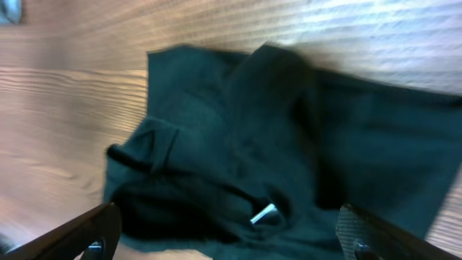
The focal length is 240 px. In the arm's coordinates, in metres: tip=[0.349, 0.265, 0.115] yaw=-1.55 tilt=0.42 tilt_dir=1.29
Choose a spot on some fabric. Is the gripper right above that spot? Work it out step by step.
Fabric: pixel (267, 131)
Spot straight below the gripper: (275, 146)
Error right in the picture ≈ -0.007 m
Error up in the picture ≈ 0.011 m
Picture right, in the arm's axes = (cos(yaw), sin(yaw)) = (cos(-1.55), sin(-1.55)) = (0.021, -1.000)
Picture up, in the arm's axes = (-sin(yaw), cos(yaw)) = (1.000, 0.021)
Move = error right × picture right + error up × picture up = -0.007 × (0.021, -1.000) + 0.011 × (1.000, 0.021) = (0.011, 0.007) m
New position = tip + move = (0.349, 0.265) + (0.011, 0.007) = (0.360, 0.272) m
Length of the move = √(0.011² + 0.007²) = 0.013 m
Lined up (within 0.02 m)? 0.013 < 0.02, so yes
